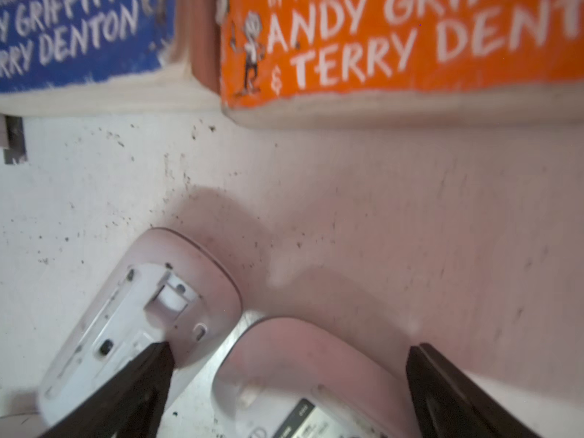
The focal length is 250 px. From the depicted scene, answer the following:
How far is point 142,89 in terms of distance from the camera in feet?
0.292

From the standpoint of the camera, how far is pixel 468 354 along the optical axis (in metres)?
0.097

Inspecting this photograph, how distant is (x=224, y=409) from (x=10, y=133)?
175 millimetres

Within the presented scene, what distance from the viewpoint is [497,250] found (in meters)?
0.091

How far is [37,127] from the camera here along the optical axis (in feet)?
0.438

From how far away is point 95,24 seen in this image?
3.26 inches

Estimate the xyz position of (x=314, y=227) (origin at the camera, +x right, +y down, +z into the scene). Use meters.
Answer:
(0.010, 0.004, 0.106)

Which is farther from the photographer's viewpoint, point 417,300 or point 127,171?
point 127,171

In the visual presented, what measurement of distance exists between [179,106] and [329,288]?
0.325ft

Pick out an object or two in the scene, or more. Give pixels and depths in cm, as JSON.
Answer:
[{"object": "white mouse", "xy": [316, 365], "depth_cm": 8.8}]

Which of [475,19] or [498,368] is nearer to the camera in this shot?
[475,19]

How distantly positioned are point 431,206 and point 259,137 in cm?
7.5

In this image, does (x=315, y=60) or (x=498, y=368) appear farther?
(x=498, y=368)

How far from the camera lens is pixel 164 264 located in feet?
0.332

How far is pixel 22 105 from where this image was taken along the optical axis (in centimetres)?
11.2

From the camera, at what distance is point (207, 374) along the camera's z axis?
12.7cm

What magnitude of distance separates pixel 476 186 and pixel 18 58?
0.182 m

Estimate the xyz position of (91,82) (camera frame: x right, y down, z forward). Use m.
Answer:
(-0.070, -0.045, 0.086)
